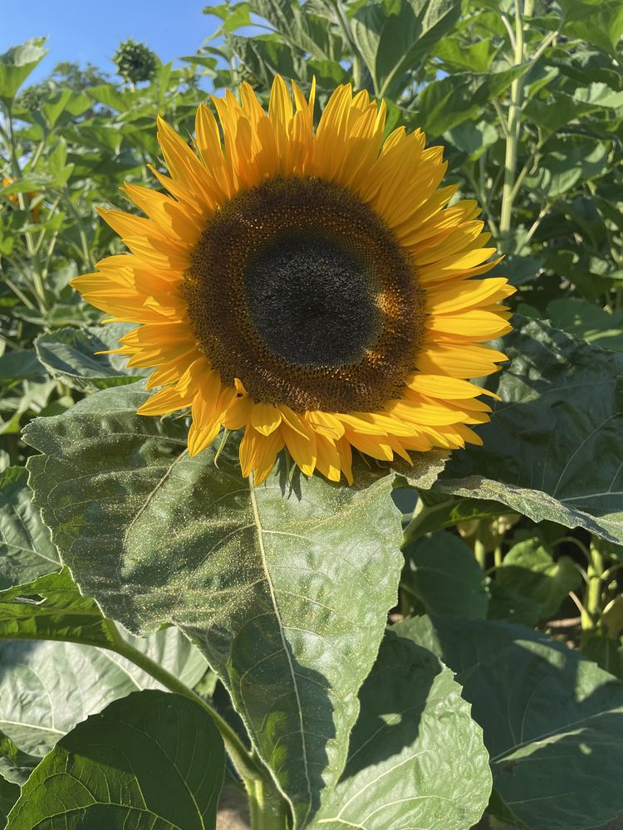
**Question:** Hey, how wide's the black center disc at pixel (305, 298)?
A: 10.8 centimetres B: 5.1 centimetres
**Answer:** A: 10.8 centimetres

